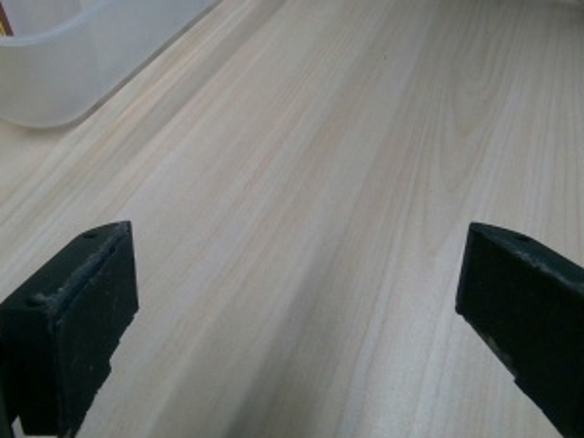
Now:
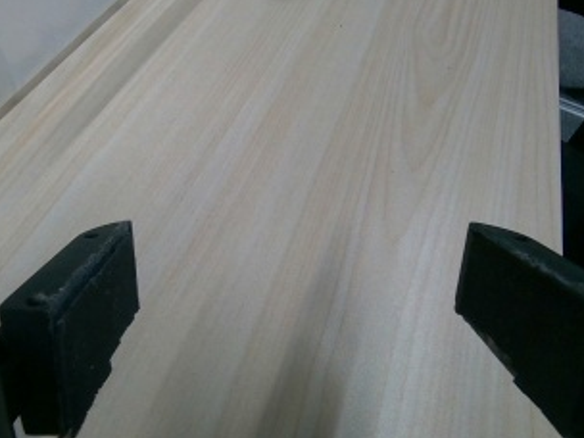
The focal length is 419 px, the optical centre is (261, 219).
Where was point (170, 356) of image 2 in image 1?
[229, 339]
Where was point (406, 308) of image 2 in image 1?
[442, 315]
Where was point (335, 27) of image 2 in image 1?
[380, 58]
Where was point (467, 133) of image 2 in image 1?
[501, 161]
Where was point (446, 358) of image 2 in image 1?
[479, 363]
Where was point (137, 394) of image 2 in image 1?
[200, 370]
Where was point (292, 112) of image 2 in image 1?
[341, 132]
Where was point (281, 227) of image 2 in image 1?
[329, 234]
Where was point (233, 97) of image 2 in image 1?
[287, 115]
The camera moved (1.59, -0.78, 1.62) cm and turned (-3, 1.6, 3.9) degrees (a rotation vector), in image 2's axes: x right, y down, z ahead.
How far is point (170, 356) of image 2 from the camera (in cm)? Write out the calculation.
In image 1: (229, 339)
Lens distortion: small
Without the rotation = (229, 339) rotated by (3, -1.6, -3.9) degrees = (225, 318)
Shift in x = 225 - 170 = 55 px
Pixels from centre = 225 - 261 = -36 px
Depth = (focal length × move right - pixels from centre × move ahead) / shift = (419 × 1.59 - (-36) × 1.62) / 55 = (666.21 - (-58.32)) / 55 = 724.53 / 55 = 13.2 cm
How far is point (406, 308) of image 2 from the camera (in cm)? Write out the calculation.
In image 1: (442, 315)
Lens distortion: small
Without the rotation = (442, 315) rotated by (3, -1.6, -3.9) degrees = (432, 279)
Shift in y = 279 - 308 = -29 px
Pixels from centre = 279 - 219 = 60 px
Depth = (focal length × move down - pixels from centre × move ahead) / shift = (419 × (-0.78) - 60 × 1.62) / (-29) = (-326.82 - 97.2) / (-29) = -424.02 / (-29) = 14.6 cm
